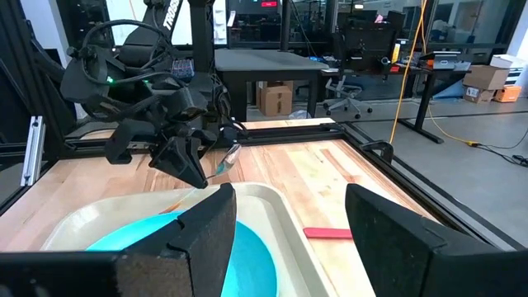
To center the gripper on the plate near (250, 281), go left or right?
left
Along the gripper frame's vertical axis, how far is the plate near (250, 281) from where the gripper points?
down by 215 millimeters
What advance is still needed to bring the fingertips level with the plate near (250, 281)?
approx. 155 millimeters
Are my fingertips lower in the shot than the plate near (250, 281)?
no
